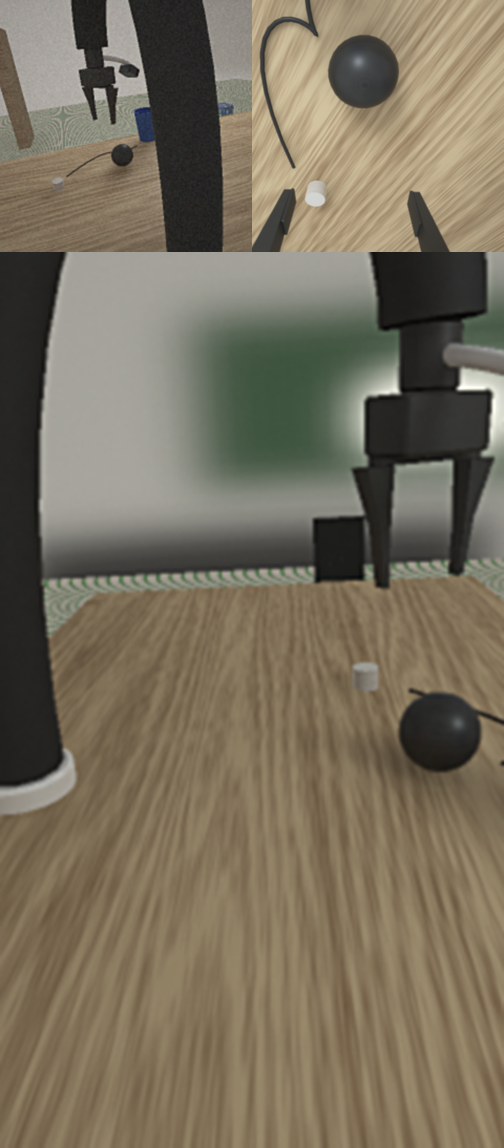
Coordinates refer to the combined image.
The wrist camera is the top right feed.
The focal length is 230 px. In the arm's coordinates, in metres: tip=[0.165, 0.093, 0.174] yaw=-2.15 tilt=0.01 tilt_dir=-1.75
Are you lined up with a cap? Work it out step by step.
Cap: at (316, 194)
Going straight down, the gripper lands at: (353, 100)
Gap right in the image ≈ -0.047 m
Gap up in the image ≈ -0.129 m
Image right, in the arm's axes = (cos(yaw), sin(yaw)) = (cos(-2.15), sin(-2.15)) = (-0.547, -0.837)
Image up, in the arm's axes = (-sin(yaw), cos(yaw)) = (0.837, -0.547)
Move = gap right × image right + gap up × image up = -0.047 × (-0.547, -0.837) + (-0.129) × (0.837, -0.547) = (-0.082, 0.110) m
Goal = tip + move = (0.165, 0.093) + (-0.082, 0.110) = (0.083, 0.203) m
Length of the move = √((-0.082)² + 0.110²) = 0.137 m
Lined up (within 0.02 m)? 0.137 ≥ 0.02, so no
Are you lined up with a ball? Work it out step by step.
Ball: at (363, 71)
Going straight down, the gripper lands at: (353, 100)
Gap right in the image ≈ 0.008 m
Gap up in the image ≈ 0.053 m
Image right, in the arm's axes = (cos(yaw), sin(yaw)) = (cos(-2.15), sin(-2.15)) = (-0.547, -0.837)
Image up, in the arm's axes = (-sin(yaw), cos(yaw)) = (0.837, -0.547)
Move = gap right × image right + gap up × image up = 0.008 × (-0.547, -0.837) + 0.053 × (0.837, -0.547) = (0.040, -0.036) m
Goal = tip + move = (0.165, 0.093) + (0.040, -0.036) = (0.205, 0.057) m
Length of the move = √(0.040² + (-0.036)²) = 0.054 m
Lined up (within 0.02 m)? 0.054 ≥ 0.02, so no
